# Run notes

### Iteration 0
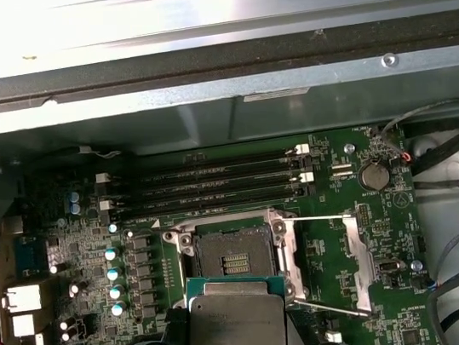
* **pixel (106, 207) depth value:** 239 mm
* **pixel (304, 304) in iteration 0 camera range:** 246 mm

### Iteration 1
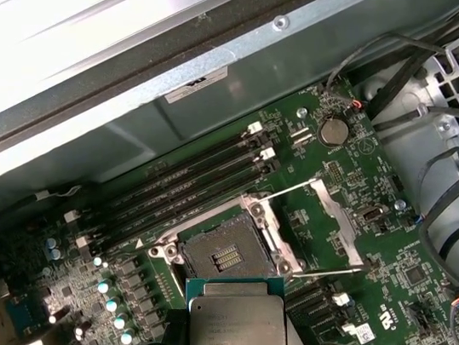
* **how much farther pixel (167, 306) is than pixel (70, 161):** 75 mm

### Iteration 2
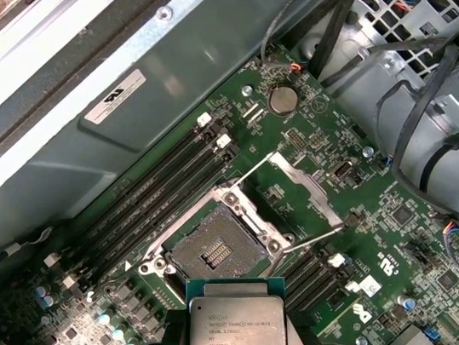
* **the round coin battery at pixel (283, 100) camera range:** 250 mm

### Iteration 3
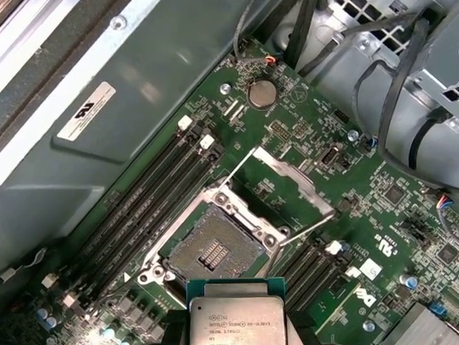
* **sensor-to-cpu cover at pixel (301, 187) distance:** 251 mm
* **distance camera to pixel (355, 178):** 254 mm
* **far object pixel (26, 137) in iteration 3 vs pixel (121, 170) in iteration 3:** pixel (121, 170) in iteration 3
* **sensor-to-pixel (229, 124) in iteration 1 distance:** 257 mm
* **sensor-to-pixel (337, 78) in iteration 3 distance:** 272 mm
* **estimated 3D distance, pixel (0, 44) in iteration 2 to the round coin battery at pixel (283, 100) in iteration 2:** 236 mm
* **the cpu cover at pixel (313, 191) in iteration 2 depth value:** 252 mm
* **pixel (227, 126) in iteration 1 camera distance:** 256 mm
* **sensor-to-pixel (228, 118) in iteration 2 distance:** 254 mm
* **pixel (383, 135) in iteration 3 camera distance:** 224 mm
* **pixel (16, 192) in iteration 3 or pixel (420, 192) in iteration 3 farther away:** pixel (420, 192) in iteration 3
